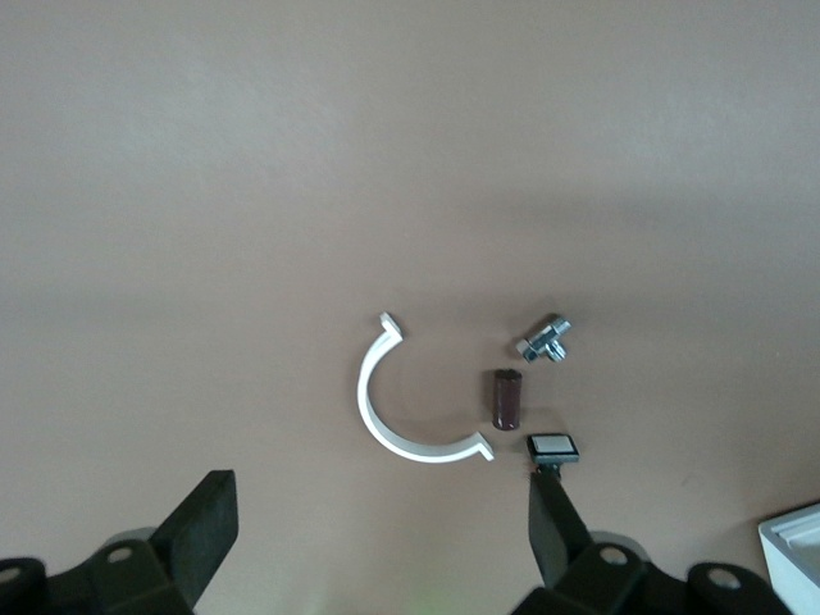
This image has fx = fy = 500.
Q: Which direction on screen, down or up, brings the metal fitting at x=545, y=345 to the white curved clamp at x=456, y=451?
A: down
Q: If the gripper moves 0.2 m forward, will its fingertips overshoot the metal fitting at x=545, y=345? Yes or no?
A: no
Q: Would a 0.8 m advance of the gripper push its fingertips past the spot where they're even with the white curved clamp at x=456, y=451? Yes or no?
A: yes
Q: gripper right or left of the metal fitting at x=545, y=345?
A: left
Q: which way from the white curved clamp at x=456, y=451 are the jaws in the image, right or left?
A: left
